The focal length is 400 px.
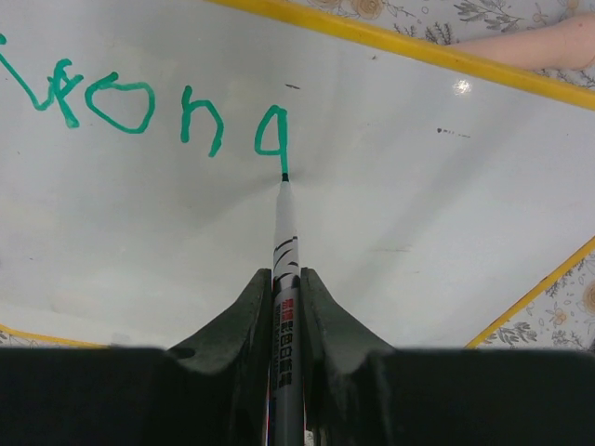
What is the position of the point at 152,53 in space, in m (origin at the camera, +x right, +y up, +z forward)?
(-0.053, 0.062, 0.144)

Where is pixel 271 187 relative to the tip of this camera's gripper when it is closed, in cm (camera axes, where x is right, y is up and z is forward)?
(-0.8, 3.7, 3.8)

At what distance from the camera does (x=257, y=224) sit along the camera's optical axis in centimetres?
20.5

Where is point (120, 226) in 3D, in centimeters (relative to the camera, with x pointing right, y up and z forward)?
(-9.4, -0.2, 21.1)

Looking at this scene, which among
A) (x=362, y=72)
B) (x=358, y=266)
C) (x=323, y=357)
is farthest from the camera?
(x=358, y=266)

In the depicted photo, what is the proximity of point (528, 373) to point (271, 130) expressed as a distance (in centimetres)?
14.5

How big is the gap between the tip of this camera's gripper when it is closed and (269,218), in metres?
0.058

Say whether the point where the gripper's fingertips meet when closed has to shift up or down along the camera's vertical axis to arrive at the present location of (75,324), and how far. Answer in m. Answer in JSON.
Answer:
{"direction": "down", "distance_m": 0.055}

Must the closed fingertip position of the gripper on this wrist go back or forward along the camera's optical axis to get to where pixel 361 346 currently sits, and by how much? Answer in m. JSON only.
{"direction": "back", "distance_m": 0.070}

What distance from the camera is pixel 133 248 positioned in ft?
0.734

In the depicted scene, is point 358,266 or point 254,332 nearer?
point 254,332

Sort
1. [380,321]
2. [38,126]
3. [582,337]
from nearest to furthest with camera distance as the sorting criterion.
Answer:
[38,126]
[380,321]
[582,337]

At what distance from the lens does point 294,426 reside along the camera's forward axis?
8.8 cm

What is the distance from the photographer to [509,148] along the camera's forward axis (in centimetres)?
16.7

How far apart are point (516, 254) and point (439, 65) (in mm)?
118

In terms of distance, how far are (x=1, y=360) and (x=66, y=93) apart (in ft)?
0.507

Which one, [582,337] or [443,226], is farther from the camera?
[582,337]

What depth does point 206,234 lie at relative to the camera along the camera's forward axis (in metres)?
0.212

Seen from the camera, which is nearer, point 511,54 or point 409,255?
point 409,255

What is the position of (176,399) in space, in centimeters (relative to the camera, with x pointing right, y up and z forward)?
(-1.2, -1.7, 3.7)

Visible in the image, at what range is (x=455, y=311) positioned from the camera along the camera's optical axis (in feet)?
0.823

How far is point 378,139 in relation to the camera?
0.166 meters

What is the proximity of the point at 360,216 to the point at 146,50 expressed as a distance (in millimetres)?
116

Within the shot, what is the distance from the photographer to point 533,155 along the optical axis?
169 millimetres

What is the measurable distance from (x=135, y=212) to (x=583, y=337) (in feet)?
1.572

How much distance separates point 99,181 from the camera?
0.189 meters

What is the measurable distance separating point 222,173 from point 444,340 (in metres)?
0.194
